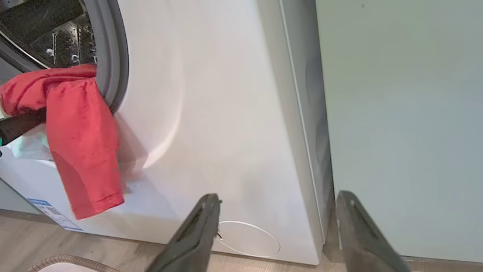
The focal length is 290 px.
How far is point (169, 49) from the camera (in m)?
0.26
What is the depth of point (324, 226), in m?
0.44
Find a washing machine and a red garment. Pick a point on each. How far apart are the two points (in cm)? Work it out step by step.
Washing machine: at (188, 15), depth ≈ 21.4 cm
Red garment: at (60, 90), depth ≈ 31.3 cm
Offset across the image ≈ 17.8 cm
Depth offset = 31.3 - 21.4 = 9.9 cm
Straight-line distance = √(offset across the image² + depth offset²) = √(17.8² + 9.9²) = 20.4 cm
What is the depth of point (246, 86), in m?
0.25
